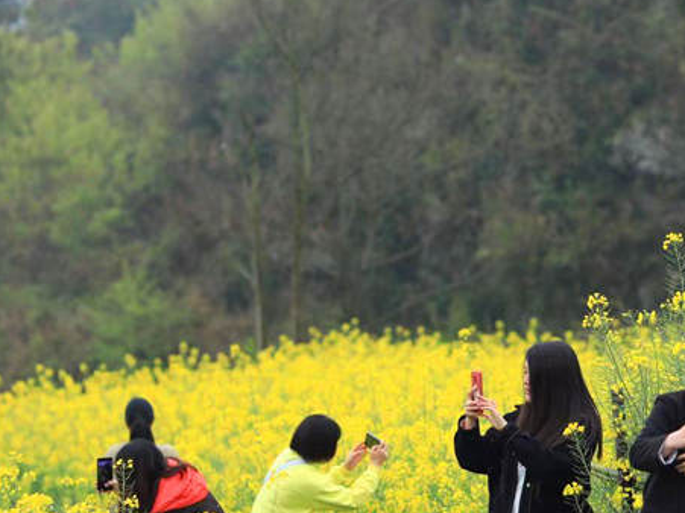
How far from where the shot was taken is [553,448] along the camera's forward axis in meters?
5.91

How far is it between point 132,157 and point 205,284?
19.6 ft

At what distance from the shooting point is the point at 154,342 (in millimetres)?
34024

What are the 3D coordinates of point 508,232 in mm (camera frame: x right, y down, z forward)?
(3392, -482, 30499)

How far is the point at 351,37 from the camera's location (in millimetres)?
32995

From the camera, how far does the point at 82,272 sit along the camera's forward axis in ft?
124

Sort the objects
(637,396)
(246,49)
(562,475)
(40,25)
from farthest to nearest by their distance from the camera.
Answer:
(40,25), (246,49), (637,396), (562,475)

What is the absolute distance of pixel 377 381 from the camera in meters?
13.4

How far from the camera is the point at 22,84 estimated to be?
40874mm

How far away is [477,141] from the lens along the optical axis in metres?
32.8

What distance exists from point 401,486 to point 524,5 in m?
27.7

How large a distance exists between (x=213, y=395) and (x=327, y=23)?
17821 mm

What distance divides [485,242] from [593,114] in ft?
12.1

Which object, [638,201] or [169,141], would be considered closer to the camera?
[638,201]

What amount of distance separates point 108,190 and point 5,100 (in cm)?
446

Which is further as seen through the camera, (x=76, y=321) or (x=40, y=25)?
(x=40, y=25)

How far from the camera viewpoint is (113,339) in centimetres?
3462

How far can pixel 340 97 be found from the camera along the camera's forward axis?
30.9m

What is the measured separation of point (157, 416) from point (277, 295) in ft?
62.5

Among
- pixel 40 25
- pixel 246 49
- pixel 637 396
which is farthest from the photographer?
pixel 40 25

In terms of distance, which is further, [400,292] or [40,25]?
[40,25]

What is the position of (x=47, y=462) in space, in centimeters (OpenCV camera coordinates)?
(-287, 200, 1470)

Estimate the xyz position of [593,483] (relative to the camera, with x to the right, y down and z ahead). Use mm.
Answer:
(1153, 1045, 6844)
